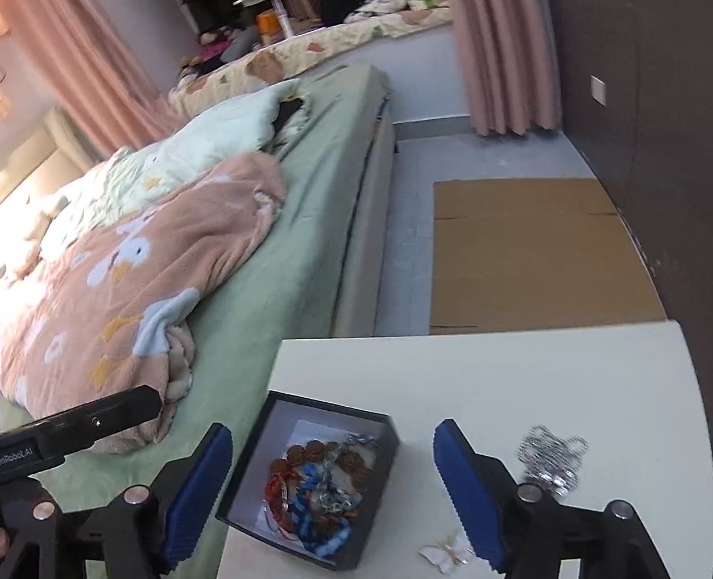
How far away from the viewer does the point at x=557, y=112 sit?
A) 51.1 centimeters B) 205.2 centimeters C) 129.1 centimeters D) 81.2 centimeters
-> C
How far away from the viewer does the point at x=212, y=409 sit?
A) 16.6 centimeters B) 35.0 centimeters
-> B
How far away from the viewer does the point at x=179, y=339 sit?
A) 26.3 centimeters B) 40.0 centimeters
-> B
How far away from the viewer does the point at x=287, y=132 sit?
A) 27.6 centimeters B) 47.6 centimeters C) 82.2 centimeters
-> C
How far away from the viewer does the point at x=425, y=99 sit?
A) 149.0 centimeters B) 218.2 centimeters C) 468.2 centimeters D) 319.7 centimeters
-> A
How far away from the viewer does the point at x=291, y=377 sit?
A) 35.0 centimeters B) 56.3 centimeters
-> A
